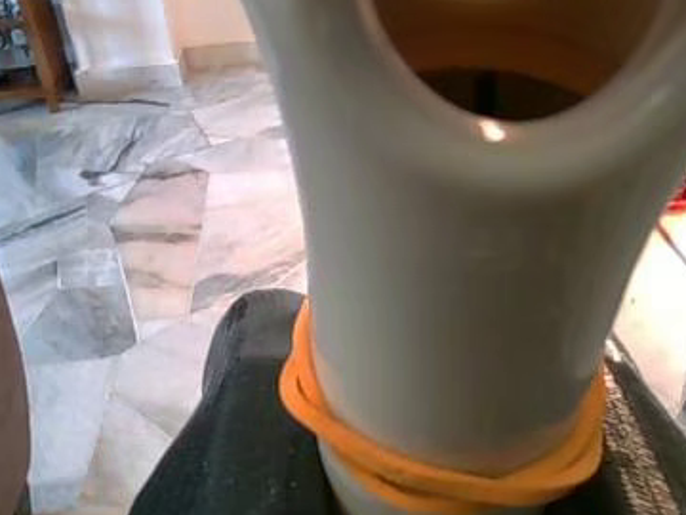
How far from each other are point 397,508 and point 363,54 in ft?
0.117

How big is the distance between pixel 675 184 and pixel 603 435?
0.073ft

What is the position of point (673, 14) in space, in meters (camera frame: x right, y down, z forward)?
(0.026, -0.019, 0.061)

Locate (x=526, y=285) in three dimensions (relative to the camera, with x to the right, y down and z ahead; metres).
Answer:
(0.016, 0.002, 0.067)

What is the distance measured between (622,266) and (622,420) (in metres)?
0.015

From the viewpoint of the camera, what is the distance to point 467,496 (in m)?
0.060

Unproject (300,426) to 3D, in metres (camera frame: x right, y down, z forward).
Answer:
(-0.004, 0.014, 0.065)

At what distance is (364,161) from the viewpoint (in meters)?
0.062

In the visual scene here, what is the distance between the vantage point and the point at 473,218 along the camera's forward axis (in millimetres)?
61

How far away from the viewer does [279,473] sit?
0.209ft

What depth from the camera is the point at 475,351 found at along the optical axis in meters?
0.068

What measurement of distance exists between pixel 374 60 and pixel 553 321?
0.028 m

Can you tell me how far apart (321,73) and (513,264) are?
22mm

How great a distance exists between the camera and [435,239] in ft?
0.209

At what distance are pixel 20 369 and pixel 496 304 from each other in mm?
977

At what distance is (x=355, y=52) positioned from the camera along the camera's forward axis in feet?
0.194

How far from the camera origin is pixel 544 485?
0.060m

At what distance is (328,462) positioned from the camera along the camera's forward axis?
0.208 feet
